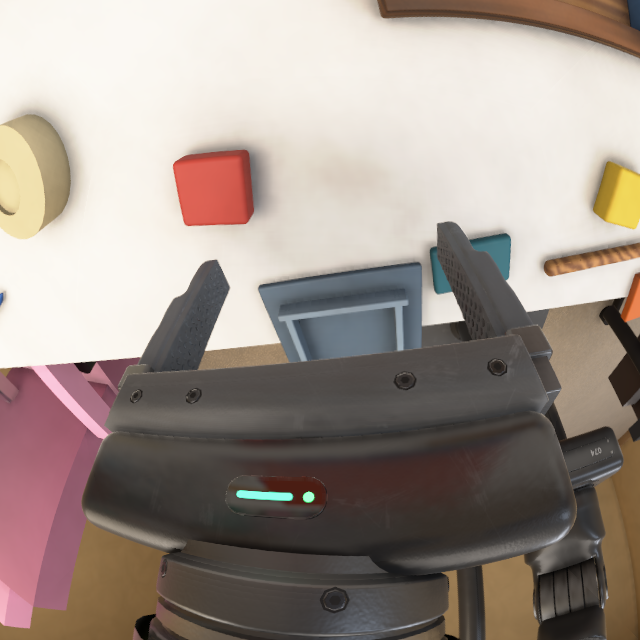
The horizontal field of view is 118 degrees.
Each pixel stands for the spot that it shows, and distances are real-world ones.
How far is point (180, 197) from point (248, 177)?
0.039 m

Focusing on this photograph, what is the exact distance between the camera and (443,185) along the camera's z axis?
156mm

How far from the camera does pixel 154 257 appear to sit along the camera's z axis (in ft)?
0.648

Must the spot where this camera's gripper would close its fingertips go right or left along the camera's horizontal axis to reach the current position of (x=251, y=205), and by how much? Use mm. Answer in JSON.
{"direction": "left", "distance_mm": 41}

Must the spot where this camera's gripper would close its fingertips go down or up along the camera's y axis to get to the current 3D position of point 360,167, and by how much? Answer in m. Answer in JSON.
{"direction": "up", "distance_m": 0.050}

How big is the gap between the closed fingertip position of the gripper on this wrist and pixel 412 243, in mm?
65

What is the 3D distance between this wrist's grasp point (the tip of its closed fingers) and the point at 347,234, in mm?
39

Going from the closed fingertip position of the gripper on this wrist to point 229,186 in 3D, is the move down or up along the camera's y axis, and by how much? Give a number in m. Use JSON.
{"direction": "up", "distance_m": 0.037}

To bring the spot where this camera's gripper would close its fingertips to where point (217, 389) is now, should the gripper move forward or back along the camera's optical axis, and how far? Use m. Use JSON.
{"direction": "back", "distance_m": 0.080}

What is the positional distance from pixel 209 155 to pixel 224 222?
0.038m

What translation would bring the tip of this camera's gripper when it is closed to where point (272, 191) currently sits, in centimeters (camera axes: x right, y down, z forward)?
(-3.0, -4.1, 1.4)

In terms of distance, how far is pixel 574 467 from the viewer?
33.0cm

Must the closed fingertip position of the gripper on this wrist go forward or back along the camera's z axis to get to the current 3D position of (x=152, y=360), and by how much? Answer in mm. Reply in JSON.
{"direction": "back", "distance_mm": 47}

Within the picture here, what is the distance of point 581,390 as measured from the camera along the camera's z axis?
156.1 cm

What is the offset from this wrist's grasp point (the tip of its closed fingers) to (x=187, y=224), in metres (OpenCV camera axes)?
(-0.078, -0.023, 0.010)

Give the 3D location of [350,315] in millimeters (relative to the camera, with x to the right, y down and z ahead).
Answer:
(22, -3, 219)

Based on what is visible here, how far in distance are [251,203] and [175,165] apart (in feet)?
0.158

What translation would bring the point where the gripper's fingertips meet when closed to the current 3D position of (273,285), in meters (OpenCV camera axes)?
(-0.034, 0.009, 0.054)

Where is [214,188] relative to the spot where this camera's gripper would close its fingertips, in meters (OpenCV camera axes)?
(-0.058, -0.037, -0.005)

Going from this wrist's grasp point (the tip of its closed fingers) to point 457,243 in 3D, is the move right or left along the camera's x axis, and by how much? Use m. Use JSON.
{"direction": "right", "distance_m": 0.054}
